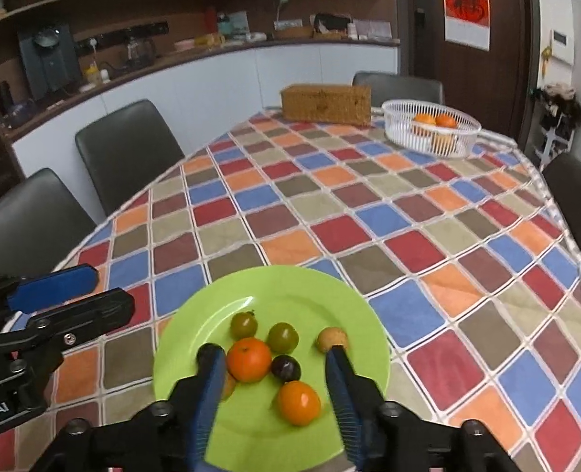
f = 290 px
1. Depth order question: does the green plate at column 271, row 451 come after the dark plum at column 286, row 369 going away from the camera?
No
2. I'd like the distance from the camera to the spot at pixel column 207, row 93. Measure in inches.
Roughly 53.8 in from the viewpoint.
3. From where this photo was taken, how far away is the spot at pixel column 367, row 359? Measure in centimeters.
Its depth is about 23.9 cm.
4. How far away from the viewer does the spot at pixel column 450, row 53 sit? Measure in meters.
1.560 m or so.
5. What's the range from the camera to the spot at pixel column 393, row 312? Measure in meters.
The depth is 0.295 m.
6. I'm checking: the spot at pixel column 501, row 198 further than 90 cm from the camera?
No
